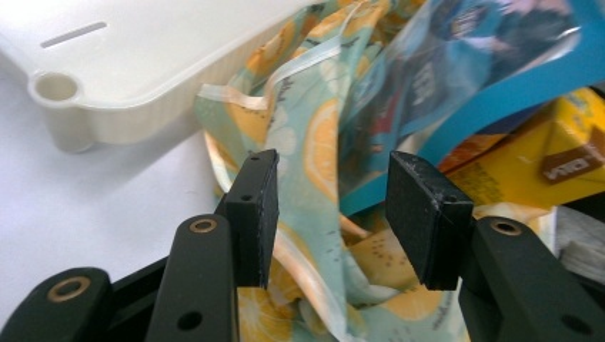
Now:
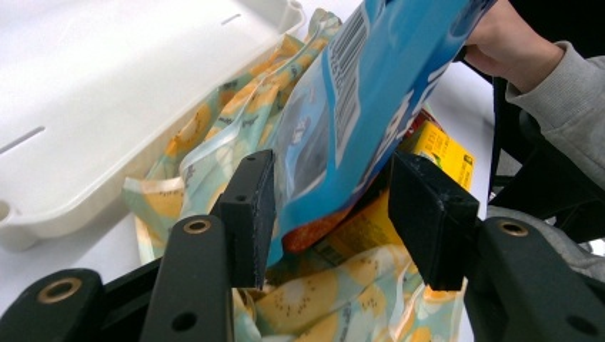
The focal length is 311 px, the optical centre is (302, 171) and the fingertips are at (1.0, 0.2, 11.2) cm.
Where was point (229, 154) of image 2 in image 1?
[333, 69]
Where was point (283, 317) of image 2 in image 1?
[381, 266]
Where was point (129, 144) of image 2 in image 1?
[195, 60]
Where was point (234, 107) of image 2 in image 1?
[324, 30]
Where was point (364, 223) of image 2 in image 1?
[476, 173]
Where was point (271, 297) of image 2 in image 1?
[369, 242]
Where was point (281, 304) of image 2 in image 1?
[381, 251]
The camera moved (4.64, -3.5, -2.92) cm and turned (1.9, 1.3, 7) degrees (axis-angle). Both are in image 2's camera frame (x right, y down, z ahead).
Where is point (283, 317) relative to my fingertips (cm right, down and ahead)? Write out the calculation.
Same point in image 1: (381, 266)
Lens distortion: small
Without the rotation = (381, 266) rotated by (-1.9, -1.3, -7) degrees = (386, 267)
Parallax in x = 386 - 283 = 103 px
Pixels from centre = 386 - 302 = 84 px
Depth = (focal length · move right - pixels from centre · move ahead) / parallax = (311 · 4.64 - 84 · (-2.92)) / 103 = (1443.04 - (-245.28)) / 103 = 1688.32 / 103 = 16.4 cm
Right of the camera = (x - centre x) · depth / focal length = (283 - 302) · 16.4 / 311 = -1.0 cm
Down from the camera = (y - centre y) · depth / focal length = (317 - 171) · 16.4 / 311 = 7.7 cm
From the fingertips = (right, down, depth) - fingertips = (-1.0, 7.7, 16.4) - (1.0, 0.2, 11.2) = (-2.0, 7.5, 5.2) cm
Is that point where the fingertips would close? no
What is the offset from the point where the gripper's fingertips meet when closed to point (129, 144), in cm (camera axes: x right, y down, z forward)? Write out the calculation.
Same point in image 1: (195, 60)
Lens distortion: small
Without the rotation = (195, 60) rotated by (-1.9, -1.3, -7) degrees = (176, 85)
Parallax in y = 85 - 144 = -59 px
Pixels from centre = 85 - 171 = -86 px
Depth = (focal length · move down - pixels from centre · move ahead) / parallax = (311 · (-3.5) - (-86) · (-2.92)) / (-59) = (-1088.5 - 251.12) / (-59) = -1339.62 / (-59) = 22.7 cm
Right of the camera ≈ -12.8 cm
Down from the camera ≈ -2.0 cm
From the fingertips = (right, down, depth) - fingertips = (-12.8, -2.0, 22.7) - (1.0, 0.2, 11.2) = (-13.8, -2.2, 11.5) cm
Is that point where the fingertips would close? no
